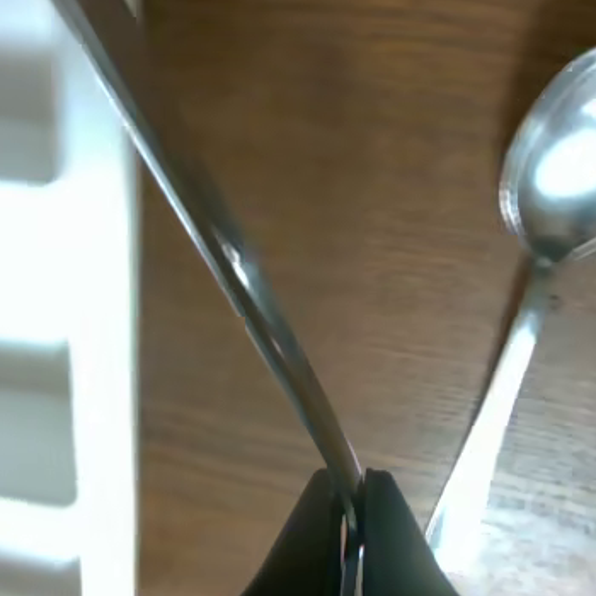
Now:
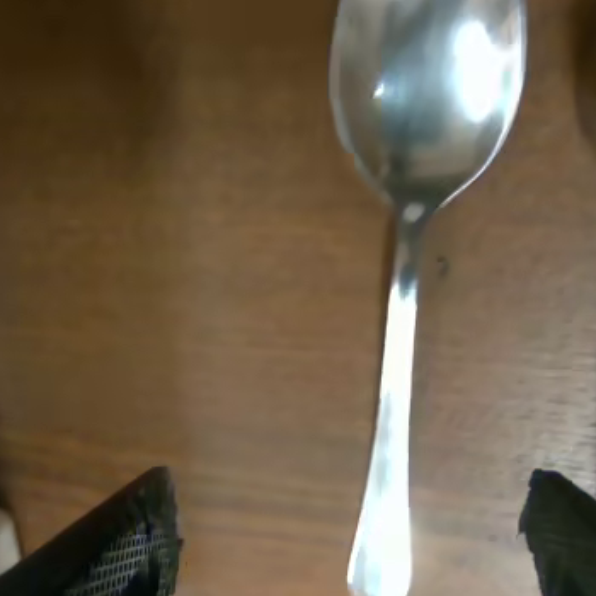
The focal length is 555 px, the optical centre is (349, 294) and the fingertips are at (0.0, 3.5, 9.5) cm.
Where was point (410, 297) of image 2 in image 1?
[526, 324]
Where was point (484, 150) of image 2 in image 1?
out of view
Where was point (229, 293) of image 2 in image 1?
[377, 304]
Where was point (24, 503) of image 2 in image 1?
[148, 464]
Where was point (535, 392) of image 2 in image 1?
out of view
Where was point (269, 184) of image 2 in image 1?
[429, 222]
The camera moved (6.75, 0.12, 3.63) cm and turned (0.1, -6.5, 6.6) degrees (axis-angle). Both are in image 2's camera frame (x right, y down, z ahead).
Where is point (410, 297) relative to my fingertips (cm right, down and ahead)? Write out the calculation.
In image 1: (526, 324)
Lens distortion: small
Without the rotation = (526, 324) rotated by (-0.1, 6.5, -6.6) degrees = (601, 301)
Parallax in x = 601 − 410 = 191 px
Pixels from centre = 601 − 349 = 252 px
Depth = (focal length × move right − pixels from centre × move ahead) / parallax = (555 × 6.75 − 252 × 3.63) / 191 = (3746.25 − 914.76) / 191 = 2831.49 / 191 = 14.8 cm
Right of the camera = (x − centre x) × depth / focal length = (410 − 349) × 14.8 / 555 = 1.6 cm
Down from the camera = (y − centre y) × depth / focal length = (297 − 294) × 14.8 / 555 = 0.1 cm
Offset = (right, down, depth) − fingertips = (1.6, 0.1, 14.8) − (0.0, 3.5, 9.5) = (1.6, -3.4, 5.3) cm
Would closing now pinch that exact spot? no
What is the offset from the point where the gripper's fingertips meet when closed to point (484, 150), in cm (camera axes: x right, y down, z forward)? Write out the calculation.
In image 1: out of view, so can't triangulate
Estimated depth ≈ 12.4 cm
Right of the camera = (x − centre x) × depth / focal length = (484 − 349) × 12.4 / 555 = 3.0 cm
Down from the camera = (y − centre y) × depth / focal length = (150 − 294) × 12.4 / 555 = -3.2 cm
Offset = (right, down, depth) − fingertips = (3.0, -3.2, 12.4) − (0.0, 3.5, 9.5) = (3.0, -6.7, 2.9) cm
Would closing now pinch that exact spot? no
